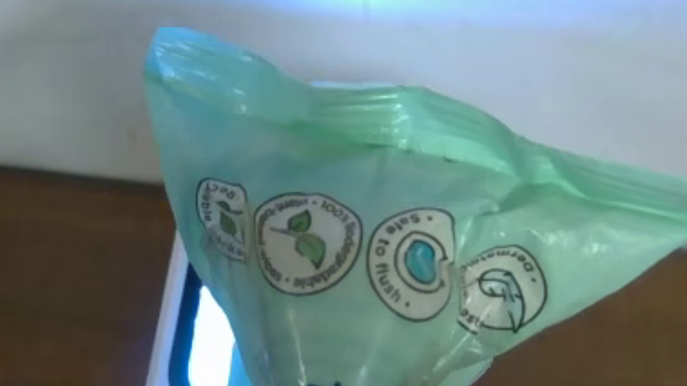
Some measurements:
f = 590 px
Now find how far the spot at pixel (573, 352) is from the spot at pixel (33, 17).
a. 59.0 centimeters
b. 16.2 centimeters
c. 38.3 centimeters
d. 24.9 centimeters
d. 24.9 centimeters
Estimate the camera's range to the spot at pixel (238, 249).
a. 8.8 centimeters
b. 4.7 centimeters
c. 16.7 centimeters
a. 8.8 centimeters
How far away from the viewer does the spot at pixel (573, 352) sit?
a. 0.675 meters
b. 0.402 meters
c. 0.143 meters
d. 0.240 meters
d. 0.240 meters
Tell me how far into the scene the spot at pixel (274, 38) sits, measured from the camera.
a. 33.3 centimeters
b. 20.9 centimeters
b. 20.9 centimeters
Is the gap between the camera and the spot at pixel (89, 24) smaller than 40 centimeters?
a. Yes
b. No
a. Yes
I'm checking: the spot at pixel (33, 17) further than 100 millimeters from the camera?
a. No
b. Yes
b. Yes
